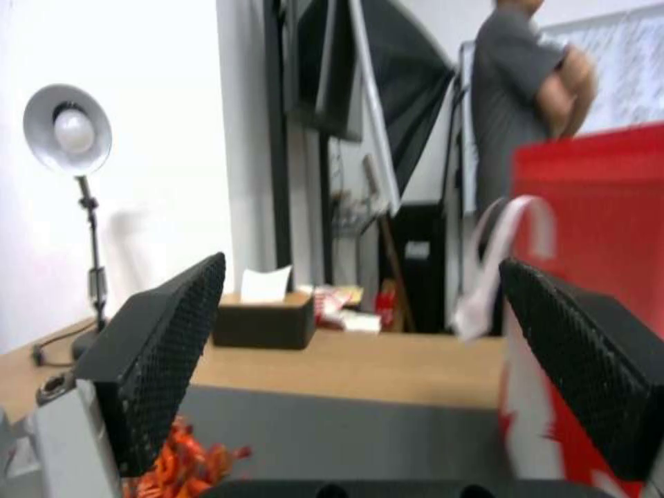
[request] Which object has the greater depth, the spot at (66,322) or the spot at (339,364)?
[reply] spot at (66,322)
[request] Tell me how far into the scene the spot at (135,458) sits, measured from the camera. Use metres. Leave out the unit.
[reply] 0.071
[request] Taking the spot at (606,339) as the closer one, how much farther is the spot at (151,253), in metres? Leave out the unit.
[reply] 0.820
